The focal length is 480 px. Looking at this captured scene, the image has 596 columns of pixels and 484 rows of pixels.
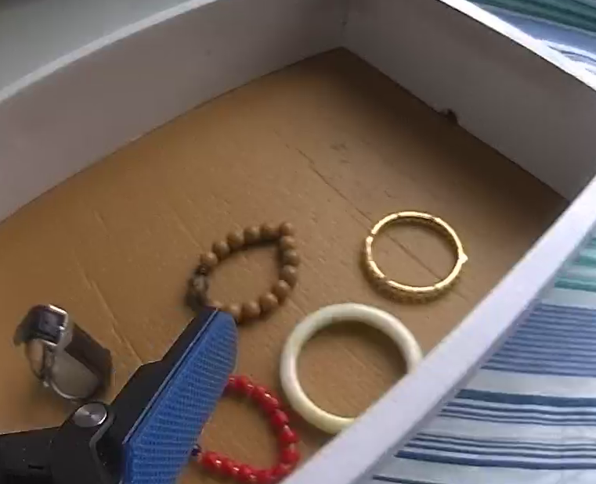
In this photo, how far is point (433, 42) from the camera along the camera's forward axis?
357mm

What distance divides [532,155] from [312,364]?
0.230 metres

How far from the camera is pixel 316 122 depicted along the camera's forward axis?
0.389 metres

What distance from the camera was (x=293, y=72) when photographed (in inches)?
16.91

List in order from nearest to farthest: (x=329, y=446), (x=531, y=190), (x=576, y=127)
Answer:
(x=329, y=446)
(x=576, y=127)
(x=531, y=190)

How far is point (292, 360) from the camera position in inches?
10.41

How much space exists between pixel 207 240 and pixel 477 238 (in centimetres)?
18.5

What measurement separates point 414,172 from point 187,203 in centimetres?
17.1

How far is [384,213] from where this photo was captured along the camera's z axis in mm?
333

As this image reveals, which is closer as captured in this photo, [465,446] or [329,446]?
[329,446]

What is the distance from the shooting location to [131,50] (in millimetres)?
324

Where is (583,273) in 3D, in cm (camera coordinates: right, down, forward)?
(19.8, 2.7, 29.7)

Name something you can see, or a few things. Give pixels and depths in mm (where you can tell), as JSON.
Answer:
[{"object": "watch", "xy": [62, 349], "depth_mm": 221}, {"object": "white window ledge", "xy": [38, 5]}, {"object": "white bangle", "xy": [352, 367]}, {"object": "red bead bracelet", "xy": [258, 431]}, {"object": "gold bangle", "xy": [414, 257]}, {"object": "white box", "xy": [586, 208], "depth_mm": 207}]

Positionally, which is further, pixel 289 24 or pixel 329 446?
pixel 289 24

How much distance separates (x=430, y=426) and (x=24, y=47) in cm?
59.3

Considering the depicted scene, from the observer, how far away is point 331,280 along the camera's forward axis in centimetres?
30.5

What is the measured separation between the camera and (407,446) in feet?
0.800

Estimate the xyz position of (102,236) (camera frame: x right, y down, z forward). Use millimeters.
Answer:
(-142, 0, 331)
